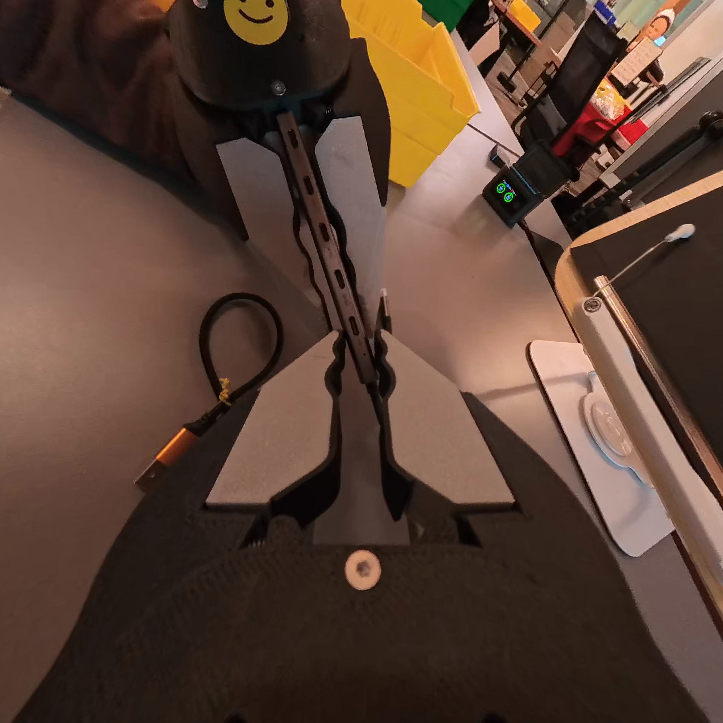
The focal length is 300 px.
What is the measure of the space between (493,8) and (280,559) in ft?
16.941

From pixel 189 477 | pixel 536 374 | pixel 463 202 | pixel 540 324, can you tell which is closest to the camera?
pixel 189 477

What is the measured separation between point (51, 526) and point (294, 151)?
0.613 feet

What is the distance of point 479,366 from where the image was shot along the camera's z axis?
0.298m

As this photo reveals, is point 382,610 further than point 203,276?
No

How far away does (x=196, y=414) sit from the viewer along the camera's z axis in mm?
164

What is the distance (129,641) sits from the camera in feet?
0.138

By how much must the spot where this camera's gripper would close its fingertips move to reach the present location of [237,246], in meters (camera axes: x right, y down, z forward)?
(-0.090, -0.070, 0.070)

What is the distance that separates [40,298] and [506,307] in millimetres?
407

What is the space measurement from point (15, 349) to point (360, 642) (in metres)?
0.193

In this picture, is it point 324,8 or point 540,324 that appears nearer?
point 324,8

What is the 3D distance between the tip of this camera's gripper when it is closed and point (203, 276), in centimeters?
12.1

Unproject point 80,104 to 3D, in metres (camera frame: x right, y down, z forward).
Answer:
(-0.178, -0.163, 0.192)

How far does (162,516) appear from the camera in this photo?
6.1cm

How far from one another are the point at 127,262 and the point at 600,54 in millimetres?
2706

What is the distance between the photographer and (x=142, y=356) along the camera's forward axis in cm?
16.3

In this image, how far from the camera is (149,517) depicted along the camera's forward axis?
2.39 inches

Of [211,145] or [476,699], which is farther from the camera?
[211,145]

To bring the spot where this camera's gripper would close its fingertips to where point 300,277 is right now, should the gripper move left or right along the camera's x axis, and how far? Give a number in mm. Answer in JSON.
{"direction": "left", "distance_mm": 28}

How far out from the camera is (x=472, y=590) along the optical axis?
4.7cm

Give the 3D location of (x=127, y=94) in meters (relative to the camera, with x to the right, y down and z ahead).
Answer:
(-0.146, -0.166, 0.189)

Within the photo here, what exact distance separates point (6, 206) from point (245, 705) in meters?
0.251

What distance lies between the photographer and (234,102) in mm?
127

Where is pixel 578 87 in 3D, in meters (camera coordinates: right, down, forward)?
(1.330, -1.682, 1.862)

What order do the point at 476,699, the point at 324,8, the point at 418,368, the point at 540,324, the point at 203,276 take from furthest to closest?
the point at 540,324, the point at 203,276, the point at 324,8, the point at 418,368, the point at 476,699

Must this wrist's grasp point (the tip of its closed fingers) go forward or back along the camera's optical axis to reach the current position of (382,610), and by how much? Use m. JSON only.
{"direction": "back", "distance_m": 0.107}

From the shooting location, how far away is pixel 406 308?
0.282 meters
